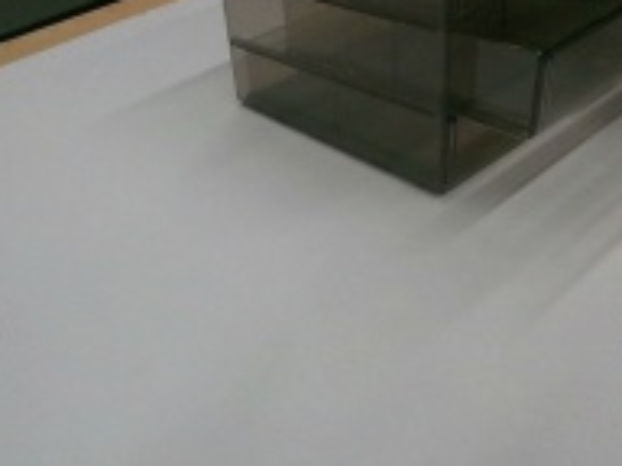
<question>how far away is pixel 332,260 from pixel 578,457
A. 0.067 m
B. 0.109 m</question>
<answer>B</answer>
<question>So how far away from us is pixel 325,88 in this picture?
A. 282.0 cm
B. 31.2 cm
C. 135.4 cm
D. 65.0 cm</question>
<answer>B</answer>
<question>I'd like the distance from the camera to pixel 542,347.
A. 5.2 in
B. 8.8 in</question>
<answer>B</answer>
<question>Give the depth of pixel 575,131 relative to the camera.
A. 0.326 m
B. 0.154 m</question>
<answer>A</answer>
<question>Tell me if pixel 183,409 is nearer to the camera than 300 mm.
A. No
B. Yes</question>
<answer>B</answer>
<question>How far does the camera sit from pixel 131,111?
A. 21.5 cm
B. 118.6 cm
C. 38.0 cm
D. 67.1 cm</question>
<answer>C</answer>
